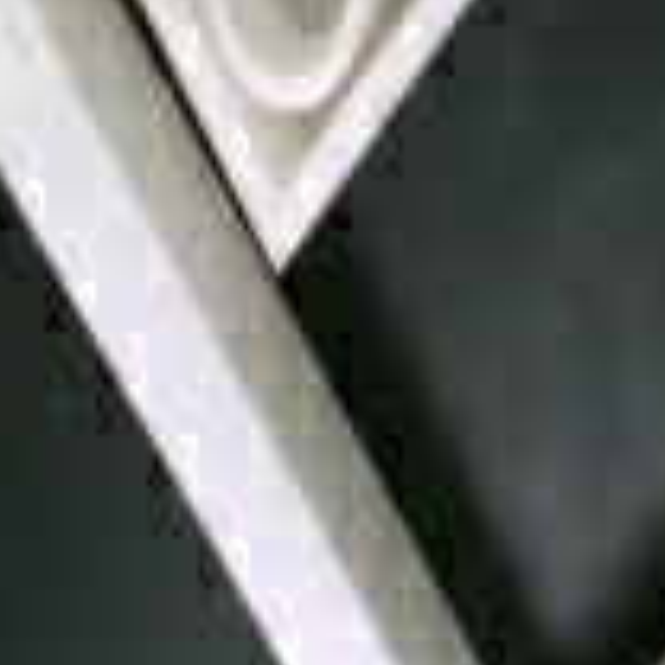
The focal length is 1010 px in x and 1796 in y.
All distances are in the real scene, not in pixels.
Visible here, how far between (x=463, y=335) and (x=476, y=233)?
0.01m

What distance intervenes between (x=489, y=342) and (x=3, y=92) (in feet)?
0.35

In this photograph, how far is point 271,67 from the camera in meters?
0.20

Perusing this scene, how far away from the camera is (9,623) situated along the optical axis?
0.895 ft

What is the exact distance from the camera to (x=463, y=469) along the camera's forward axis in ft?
0.76

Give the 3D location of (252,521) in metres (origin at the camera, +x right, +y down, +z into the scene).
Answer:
(-0.017, 0.023, 0.219)

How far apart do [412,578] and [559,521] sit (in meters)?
0.04

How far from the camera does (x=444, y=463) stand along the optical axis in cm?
23.3

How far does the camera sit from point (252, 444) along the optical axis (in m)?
0.21

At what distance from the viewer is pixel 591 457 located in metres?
0.23

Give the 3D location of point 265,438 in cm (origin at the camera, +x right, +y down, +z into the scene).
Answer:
(-1.4, 1.2, 21.3)

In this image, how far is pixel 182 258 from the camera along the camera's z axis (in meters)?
0.21

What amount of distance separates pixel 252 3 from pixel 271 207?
24 mm

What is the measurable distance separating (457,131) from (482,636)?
2.74 inches

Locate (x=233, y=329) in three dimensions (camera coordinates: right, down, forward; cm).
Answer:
(-2.1, 0.0, 21.6)

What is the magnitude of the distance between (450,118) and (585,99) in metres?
0.03

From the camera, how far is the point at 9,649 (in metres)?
0.28

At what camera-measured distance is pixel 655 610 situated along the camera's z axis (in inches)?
8.97
